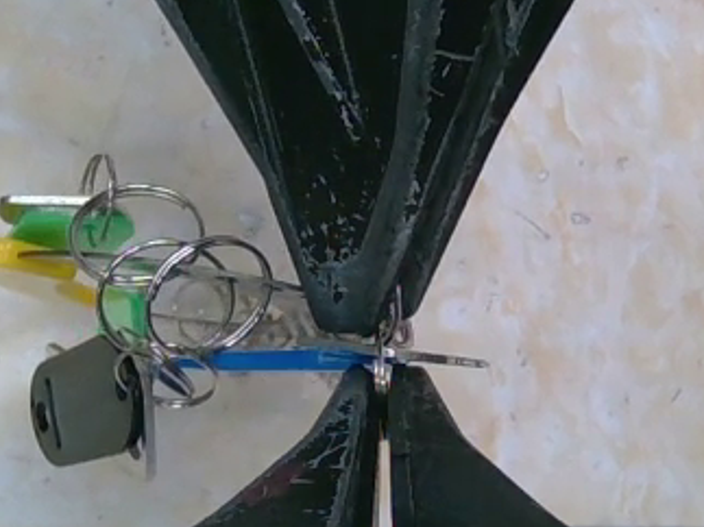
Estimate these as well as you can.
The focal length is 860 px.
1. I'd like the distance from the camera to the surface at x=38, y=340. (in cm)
Looks like 25.7 cm.
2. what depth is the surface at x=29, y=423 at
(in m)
The surface at x=29, y=423 sits about 0.253 m away.
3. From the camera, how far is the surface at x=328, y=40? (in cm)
About 11.7 cm.
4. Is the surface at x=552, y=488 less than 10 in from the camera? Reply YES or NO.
NO
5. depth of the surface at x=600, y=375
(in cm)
The surface at x=600, y=375 sits about 35.0 cm away.
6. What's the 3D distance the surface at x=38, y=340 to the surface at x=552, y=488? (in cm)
~19.8 cm
